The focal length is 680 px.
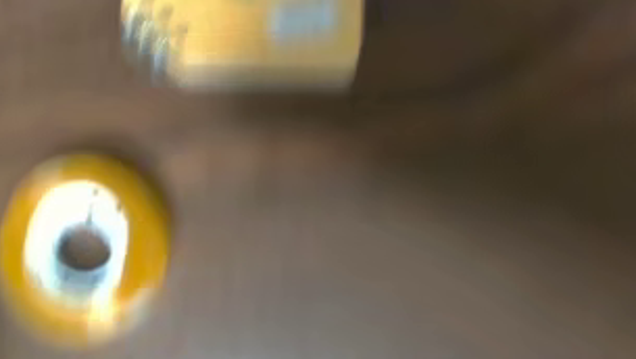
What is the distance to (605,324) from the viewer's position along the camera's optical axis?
0.216m

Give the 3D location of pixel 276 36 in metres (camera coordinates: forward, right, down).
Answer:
(0.221, -0.014, -0.046)

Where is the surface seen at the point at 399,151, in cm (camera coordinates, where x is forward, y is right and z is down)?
(22.5, 2.4, -0.9)

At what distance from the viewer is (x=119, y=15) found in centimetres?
23.5

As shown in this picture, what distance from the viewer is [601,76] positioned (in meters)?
0.225

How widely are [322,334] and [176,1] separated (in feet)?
0.390

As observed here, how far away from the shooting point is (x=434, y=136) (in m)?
0.225

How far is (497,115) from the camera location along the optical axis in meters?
0.225

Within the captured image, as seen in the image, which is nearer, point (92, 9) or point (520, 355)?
point (520, 355)

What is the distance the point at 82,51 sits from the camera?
0.768 feet

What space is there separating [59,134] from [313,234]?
97mm

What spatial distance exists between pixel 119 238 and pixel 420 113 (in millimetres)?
104

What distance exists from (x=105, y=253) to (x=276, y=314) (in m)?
0.062

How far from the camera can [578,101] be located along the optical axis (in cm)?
22.5

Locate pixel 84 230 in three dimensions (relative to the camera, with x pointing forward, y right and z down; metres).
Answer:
(0.222, -0.080, 0.018)

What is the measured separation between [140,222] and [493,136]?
0.113 m

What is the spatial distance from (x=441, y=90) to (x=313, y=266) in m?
0.069

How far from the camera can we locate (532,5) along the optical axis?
0.229 meters

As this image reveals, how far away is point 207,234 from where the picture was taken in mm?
224
